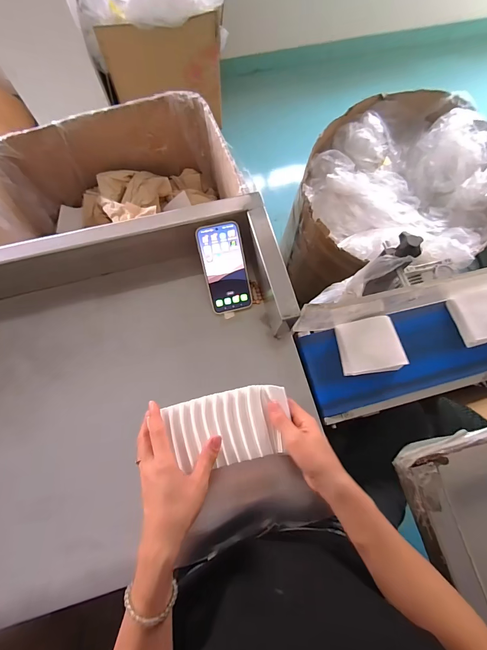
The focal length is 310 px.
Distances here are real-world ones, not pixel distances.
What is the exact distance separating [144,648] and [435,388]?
0.55m

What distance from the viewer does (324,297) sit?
0.75 m

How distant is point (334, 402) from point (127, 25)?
1.52 m

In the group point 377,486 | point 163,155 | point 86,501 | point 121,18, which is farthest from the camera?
point 121,18

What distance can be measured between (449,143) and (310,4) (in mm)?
1863

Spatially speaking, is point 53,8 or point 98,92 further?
point 98,92

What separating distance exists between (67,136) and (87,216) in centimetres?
21.6

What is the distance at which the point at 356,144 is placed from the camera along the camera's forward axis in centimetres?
103.0

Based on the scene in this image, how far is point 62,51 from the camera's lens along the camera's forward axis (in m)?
1.17

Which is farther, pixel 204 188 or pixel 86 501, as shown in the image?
pixel 204 188

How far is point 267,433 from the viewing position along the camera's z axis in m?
0.44

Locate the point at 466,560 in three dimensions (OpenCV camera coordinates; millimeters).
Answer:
(286, 302, 402)

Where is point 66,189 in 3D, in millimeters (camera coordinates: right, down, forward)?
(-523, -399, 925)

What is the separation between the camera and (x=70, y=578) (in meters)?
0.46

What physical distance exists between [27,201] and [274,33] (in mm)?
2247

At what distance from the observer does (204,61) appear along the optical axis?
132.6 centimetres

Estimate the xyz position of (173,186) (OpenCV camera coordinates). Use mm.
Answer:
(-229, -454, 1030)

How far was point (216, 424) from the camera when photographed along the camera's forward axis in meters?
0.44

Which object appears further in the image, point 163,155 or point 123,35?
point 123,35

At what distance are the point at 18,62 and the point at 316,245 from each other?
1297mm

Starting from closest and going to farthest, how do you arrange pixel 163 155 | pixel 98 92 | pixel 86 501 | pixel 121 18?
pixel 86 501, pixel 163 155, pixel 121 18, pixel 98 92

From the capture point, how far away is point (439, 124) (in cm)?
101.0

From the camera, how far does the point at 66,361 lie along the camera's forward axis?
53.9 cm
